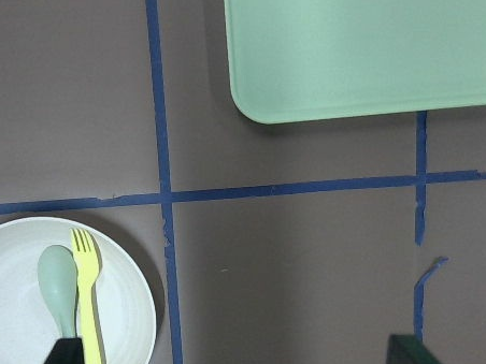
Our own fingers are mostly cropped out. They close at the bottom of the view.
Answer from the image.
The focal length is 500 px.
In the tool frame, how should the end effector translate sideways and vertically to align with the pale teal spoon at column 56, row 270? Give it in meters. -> 0.148 m left / 0.062 m down
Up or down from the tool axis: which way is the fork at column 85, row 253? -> down
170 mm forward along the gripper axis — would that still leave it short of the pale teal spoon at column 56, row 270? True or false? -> true
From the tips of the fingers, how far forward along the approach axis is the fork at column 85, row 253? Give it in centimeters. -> 29.7 cm
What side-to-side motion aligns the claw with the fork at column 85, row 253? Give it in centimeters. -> 12.1 cm left
